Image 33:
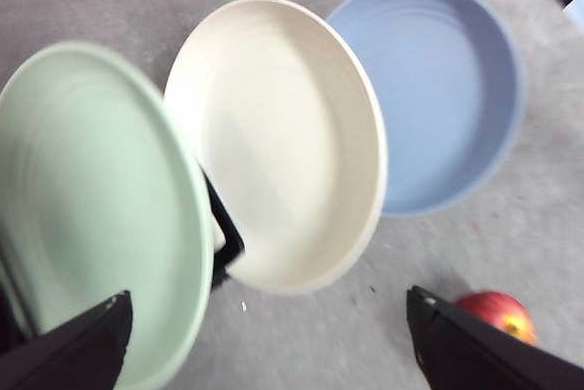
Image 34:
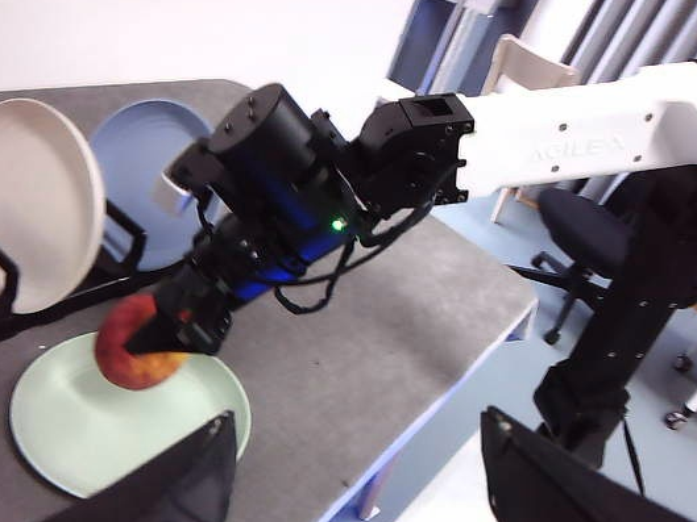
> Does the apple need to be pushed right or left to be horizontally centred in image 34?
right
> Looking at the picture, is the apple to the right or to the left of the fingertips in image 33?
right
